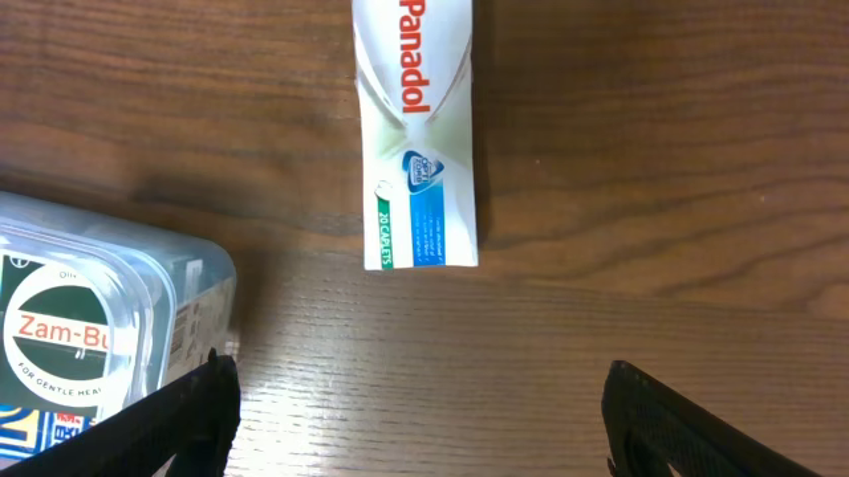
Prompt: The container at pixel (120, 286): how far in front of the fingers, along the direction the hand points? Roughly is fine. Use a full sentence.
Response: Counting only the direction the gripper points, the container at pixel (120, 286) is ahead of the jaw tips by 0.06m.

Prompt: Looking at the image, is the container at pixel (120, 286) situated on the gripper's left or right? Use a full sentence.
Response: To center on the container at pixel (120, 286), the arm must translate left.

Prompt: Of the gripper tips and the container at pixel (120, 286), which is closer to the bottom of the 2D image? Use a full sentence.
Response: The gripper tips are closer to the bottom edge than the container at pixel (120, 286).

